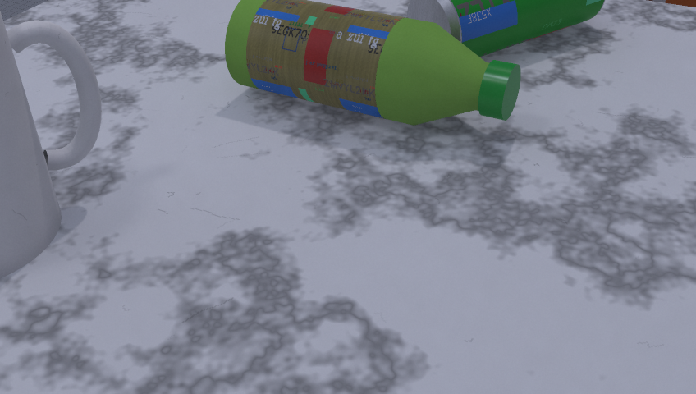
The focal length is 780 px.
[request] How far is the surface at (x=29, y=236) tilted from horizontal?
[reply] 90 deg
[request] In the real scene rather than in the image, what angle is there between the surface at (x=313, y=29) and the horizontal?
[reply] 36 deg
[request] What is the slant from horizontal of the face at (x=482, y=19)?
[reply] 69 deg
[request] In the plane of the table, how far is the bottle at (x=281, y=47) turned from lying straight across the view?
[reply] 28 deg
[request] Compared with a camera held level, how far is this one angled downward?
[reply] 36 deg
